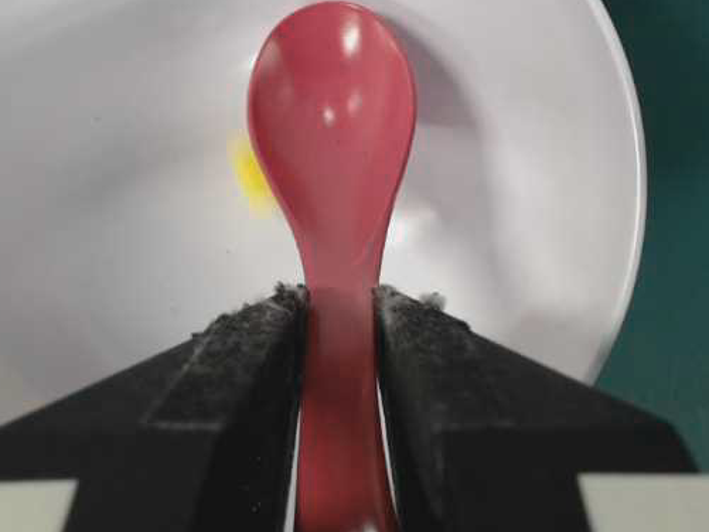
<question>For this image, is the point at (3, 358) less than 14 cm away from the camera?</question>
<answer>No</answer>
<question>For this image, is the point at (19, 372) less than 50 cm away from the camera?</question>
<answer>Yes</answer>
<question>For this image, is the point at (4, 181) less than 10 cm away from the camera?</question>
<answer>No</answer>
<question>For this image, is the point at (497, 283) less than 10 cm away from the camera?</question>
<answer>No</answer>
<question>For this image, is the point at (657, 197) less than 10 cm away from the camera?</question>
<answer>No</answer>
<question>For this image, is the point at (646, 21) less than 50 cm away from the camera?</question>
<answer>Yes</answer>
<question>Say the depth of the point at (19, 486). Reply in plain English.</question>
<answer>The camera is 7.7 cm from the point at (19, 486).</answer>
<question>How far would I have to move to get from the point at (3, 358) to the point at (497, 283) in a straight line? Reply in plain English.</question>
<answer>Just about 11.5 cm.</answer>
